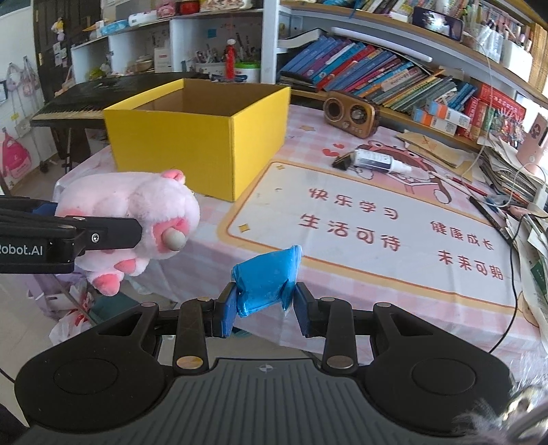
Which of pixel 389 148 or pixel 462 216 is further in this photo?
pixel 389 148

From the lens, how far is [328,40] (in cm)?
60.4

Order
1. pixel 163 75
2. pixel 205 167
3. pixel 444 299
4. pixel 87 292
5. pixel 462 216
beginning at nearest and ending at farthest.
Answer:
1. pixel 444 299
2. pixel 205 167
3. pixel 462 216
4. pixel 163 75
5. pixel 87 292

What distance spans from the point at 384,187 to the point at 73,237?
16.44 inches

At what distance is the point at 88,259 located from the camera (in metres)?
0.135

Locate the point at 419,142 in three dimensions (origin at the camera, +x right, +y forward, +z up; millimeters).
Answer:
(407, 552, 223)

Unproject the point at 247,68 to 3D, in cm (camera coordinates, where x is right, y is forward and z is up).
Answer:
(-5.4, 73.8, 53.1)

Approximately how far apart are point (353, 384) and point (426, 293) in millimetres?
255

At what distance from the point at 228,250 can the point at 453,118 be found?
736mm

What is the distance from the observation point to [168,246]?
0.156 metres

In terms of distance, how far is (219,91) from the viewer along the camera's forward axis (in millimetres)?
447

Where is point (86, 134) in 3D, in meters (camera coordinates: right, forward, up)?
(-1.221, 1.359, 0.637)

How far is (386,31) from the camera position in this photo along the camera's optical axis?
1.789 ft

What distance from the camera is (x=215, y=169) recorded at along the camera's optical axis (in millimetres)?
307

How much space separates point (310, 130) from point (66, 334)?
113.8 centimetres

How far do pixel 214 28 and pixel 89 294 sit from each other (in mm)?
1298

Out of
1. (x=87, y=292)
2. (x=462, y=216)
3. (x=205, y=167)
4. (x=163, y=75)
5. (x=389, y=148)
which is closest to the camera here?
(x=205, y=167)

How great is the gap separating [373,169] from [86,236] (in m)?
0.438

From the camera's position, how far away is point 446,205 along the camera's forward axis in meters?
0.369

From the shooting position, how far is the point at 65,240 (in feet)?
0.278

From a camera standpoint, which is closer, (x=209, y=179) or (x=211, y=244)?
(x=211, y=244)

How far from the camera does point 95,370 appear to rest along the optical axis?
45mm

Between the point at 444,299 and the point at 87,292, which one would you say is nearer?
the point at 444,299
